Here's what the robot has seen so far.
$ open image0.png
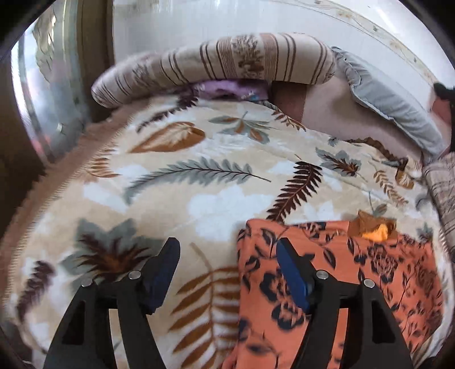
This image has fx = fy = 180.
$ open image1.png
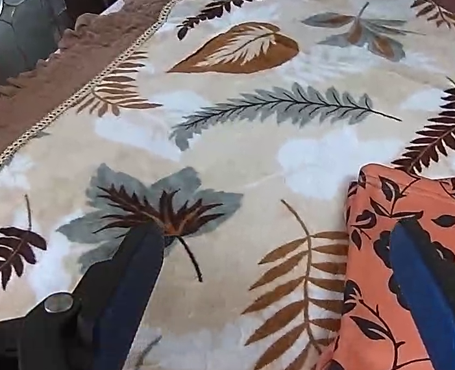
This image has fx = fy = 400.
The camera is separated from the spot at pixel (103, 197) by 37.2 cm.
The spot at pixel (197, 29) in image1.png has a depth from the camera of 56.5 cm.
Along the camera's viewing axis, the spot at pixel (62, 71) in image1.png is 52.8 cm out.
